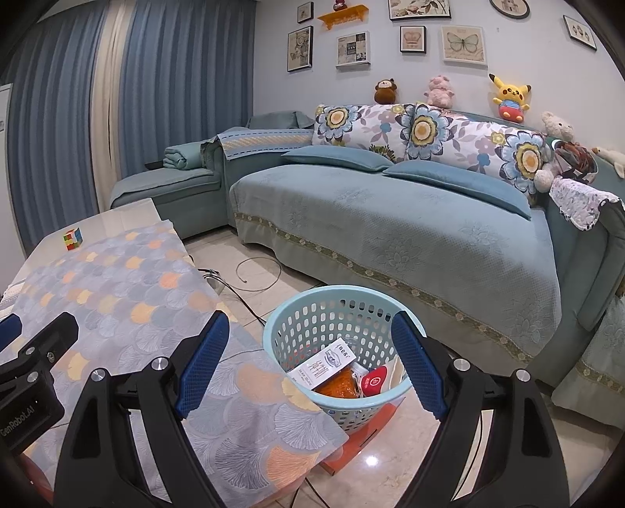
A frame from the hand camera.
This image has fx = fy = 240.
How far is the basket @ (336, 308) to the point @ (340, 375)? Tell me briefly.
Around 0.139 m, point to point.
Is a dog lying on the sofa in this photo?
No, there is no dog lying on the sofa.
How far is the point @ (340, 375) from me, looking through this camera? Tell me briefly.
0.425 m from the camera.
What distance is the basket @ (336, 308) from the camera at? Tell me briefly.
About 0.491 m.
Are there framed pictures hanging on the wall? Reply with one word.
Yes
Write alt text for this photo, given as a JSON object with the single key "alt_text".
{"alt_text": "A black gripper with blue pads in a living room, with a light blue basket of items in front of a covered sofa topped with floral cushions and plush toys."}
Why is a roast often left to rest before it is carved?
Resting helps the meat hold on to its juices when it is cut.
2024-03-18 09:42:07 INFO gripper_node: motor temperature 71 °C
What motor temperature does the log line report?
71 °C
